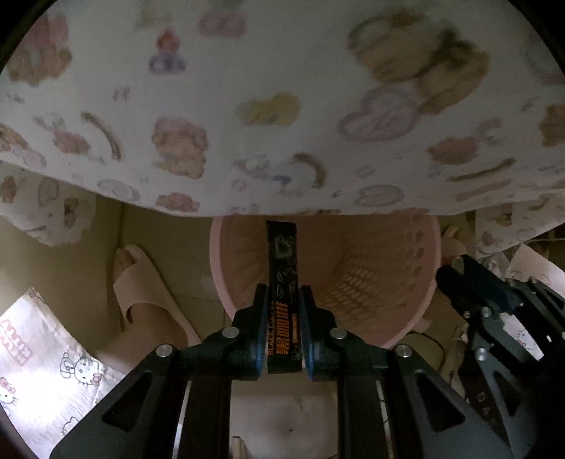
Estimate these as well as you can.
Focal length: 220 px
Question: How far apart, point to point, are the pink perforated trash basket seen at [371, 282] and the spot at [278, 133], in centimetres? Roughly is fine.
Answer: A straight line from the pink perforated trash basket seen at [371, 282] to the spot at [278, 133] would be 29 cm long.

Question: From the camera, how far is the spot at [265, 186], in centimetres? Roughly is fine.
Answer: In camera coordinates, the spot at [265, 186] has a depth of 11 cm.

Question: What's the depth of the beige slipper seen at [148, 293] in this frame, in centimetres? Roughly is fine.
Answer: The beige slipper seen at [148, 293] has a depth from the camera of 33 cm.

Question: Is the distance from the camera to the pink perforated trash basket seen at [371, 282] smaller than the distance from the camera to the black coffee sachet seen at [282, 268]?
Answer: no

